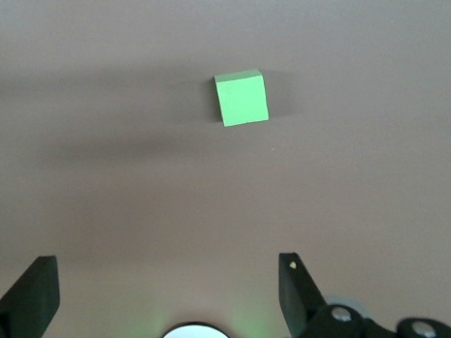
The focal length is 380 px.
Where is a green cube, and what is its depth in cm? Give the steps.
Pixel: (241, 97)
Edge pixels: (237, 71), (246, 123)
Apparent size = √((246 − 237)² + (123 − 71)²) = 53 px
Actual size ≈ 7.1 cm
Depth = focal length × actual size ÷ apparent size = 380 × 7.1 ÷ 53 = 50.9 cm
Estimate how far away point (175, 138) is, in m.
0.564
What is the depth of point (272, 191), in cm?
58.2
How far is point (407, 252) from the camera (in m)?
0.601
